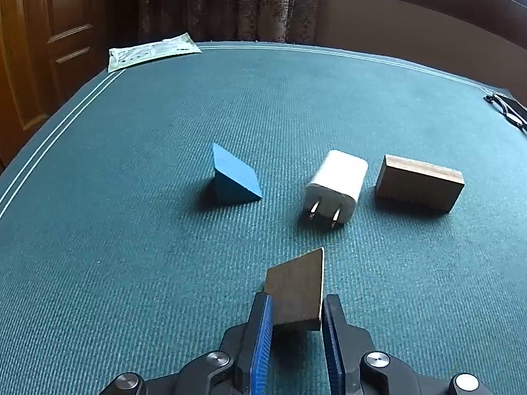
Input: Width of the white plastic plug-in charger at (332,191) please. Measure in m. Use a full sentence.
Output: The estimated width of the white plastic plug-in charger at (332,191) is 0.028m.
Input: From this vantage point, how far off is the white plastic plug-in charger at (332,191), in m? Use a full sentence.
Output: The white plastic plug-in charger at (332,191) is at a depth of 0.165m.
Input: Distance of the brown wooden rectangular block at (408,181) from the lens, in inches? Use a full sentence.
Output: The z-distance from the camera to the brown wooden rectangular block at (408,181) is 7.3in.
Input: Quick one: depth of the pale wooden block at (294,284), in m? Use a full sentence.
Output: Looking through the camera, the pale wooden block at (294,284) is about 0.126m away.
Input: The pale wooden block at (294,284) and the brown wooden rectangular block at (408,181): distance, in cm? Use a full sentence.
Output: Measured point to point, the pale wooden block at (294,284) and the brown wooden rectangular block at (408,181) are 10.9cm apart.
